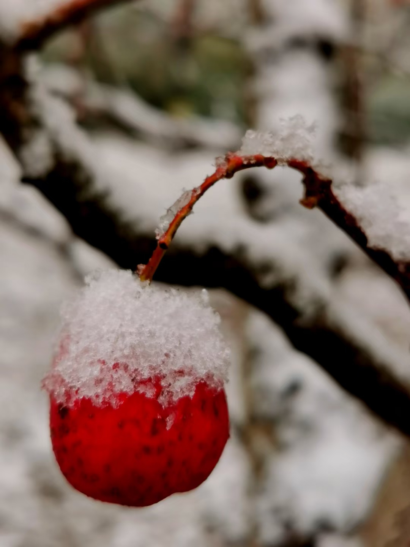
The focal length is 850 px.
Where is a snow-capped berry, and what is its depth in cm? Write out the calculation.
Location: (138, 390)
Edges: (136, 279), (136, 505)
Size in the image = 505 - 279 = 226 px
Real size ≈ 1.4 cm
Depth = focal length * real size / size in the image = 850 * 1.4 / 226 = 5.3 cm
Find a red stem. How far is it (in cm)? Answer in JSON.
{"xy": [196, 194], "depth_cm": 4.7}
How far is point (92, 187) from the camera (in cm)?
7.1
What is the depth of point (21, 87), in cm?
7.1
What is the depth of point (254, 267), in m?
0.073
